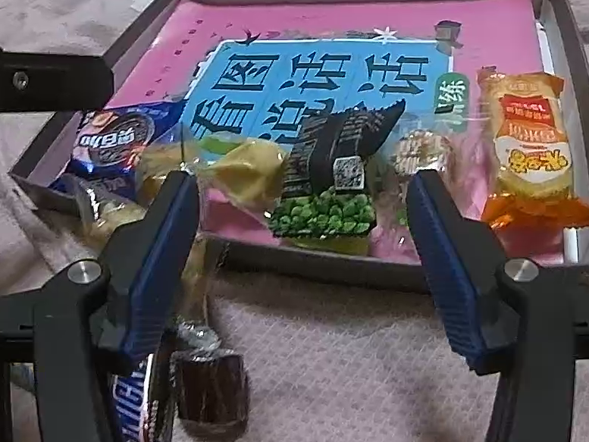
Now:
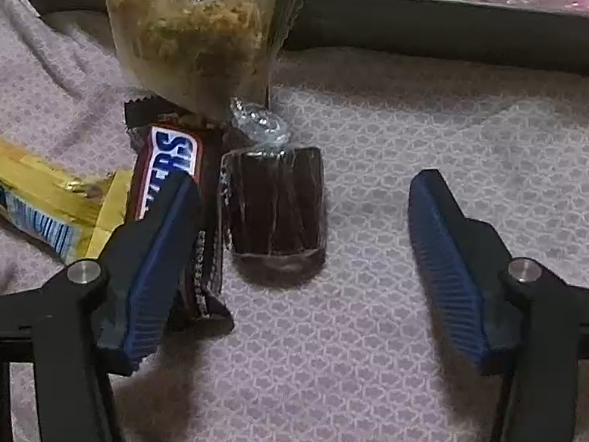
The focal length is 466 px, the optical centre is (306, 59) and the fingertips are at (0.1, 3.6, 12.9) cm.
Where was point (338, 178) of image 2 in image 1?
[259, 371]
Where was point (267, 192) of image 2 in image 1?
[200, 386]
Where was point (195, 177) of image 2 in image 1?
[154, 365]
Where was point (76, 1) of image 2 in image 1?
[65, 209]
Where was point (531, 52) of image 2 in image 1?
[410, 284]
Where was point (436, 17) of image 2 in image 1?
[329, 263]
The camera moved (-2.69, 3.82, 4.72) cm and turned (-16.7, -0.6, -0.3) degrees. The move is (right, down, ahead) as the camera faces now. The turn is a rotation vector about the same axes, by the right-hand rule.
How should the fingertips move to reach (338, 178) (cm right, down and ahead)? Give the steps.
Same point in image 1: (259, 371)
Lens distortion: too large to triangulate
Depth by eye: about 13.3 cm
Right of the camera = (x - centre x) * depth / focal length = (338 - 306) * 13.3 / 466 = 0.9 cm
Down from the camera = (y - centre y) * depth / focal length = (178 - 59) * 13.3 / 466 = 3.4 cm
From the fingertips = (right, down, depth) - fingertips = (0.9, 3.4, 13.3) - (0.1, 3.6, 12.9) = (0.8, -0.2, 0.4) cm
Between the fingers? yes
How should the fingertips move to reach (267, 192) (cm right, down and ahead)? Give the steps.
Same point in image 1: (200, 386)
Lens distortion: too large to triangulate
Depth by eye: about 11.1 cm
Right of the camera = (x - centre x) * depth / focal length = (267 - 306) * 11.1 / 466 = -0.9 cm
Down from the camera = (y - centre y) * depth / focal length = (192 - 59) * 11.1 / 466 = 3.2 cm
From the fingertips = (right, down, depth) - fingertips = (-0.9, 3.2, 11.1) - (0.1, 3.6, 12.9) = (-1.0, -0.4, -1.8) cm
Between the fingers? yes
